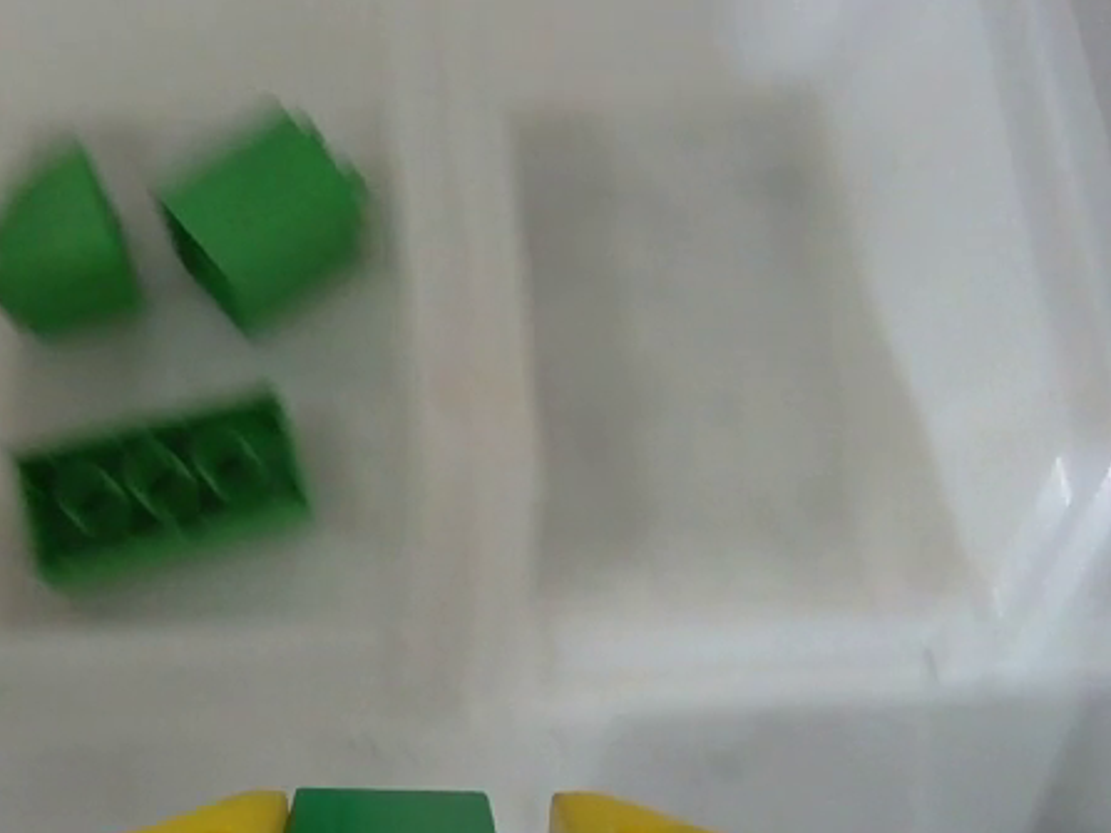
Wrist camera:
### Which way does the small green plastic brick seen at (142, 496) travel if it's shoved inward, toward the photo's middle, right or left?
right

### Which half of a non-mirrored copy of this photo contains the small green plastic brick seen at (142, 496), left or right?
left

